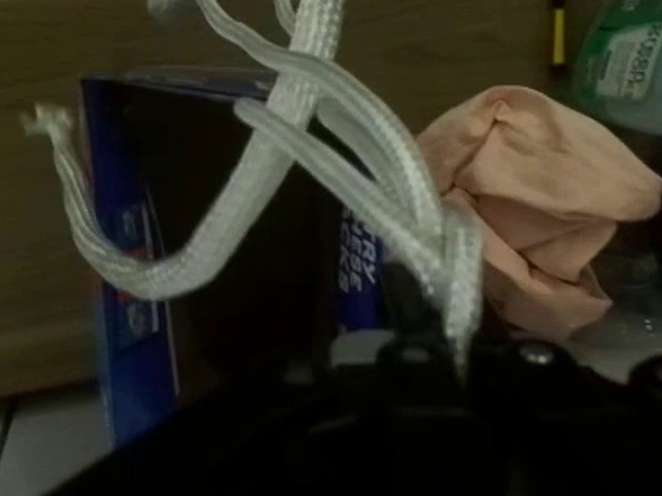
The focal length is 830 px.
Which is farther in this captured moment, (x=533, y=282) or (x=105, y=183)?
(x=533, y=282)

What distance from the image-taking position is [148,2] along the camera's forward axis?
0.623 m

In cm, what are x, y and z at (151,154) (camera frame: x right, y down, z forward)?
(-11.3, -5.9, 50.8)

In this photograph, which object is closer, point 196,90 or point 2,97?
point 196,90

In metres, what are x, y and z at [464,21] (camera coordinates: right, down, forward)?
(0.111, -0.190, 0.691)

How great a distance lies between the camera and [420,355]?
0.425 feet

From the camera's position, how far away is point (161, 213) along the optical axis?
0.525 meters

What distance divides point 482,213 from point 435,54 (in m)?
0.143

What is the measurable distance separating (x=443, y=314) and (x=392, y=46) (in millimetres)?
563

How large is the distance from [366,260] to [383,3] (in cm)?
27.3

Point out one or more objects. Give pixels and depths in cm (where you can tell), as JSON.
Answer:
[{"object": "blue box", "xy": [134, 361], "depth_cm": 48.3}, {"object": "string", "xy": [321, 12]}]

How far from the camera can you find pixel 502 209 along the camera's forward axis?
2.099 feet

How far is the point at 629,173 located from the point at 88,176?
0.378 meters

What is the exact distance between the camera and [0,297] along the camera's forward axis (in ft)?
2.169

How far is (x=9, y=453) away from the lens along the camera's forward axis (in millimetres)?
638

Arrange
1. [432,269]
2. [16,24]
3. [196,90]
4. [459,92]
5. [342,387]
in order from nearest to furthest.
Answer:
1. [342,387]
2. [432,269]
3. [196,90]
4. [16,24]
5. [459,92]

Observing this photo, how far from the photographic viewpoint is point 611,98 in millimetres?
668

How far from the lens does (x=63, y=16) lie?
613 millimetres
